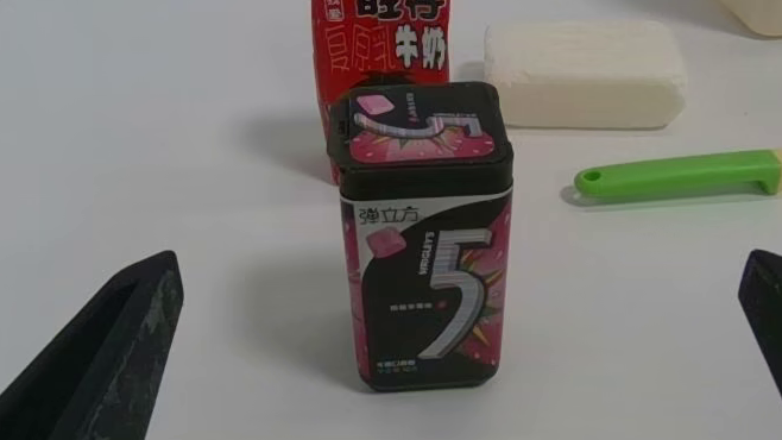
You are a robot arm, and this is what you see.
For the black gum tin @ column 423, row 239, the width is 4 cm.
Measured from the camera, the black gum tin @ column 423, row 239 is 18 cm away.
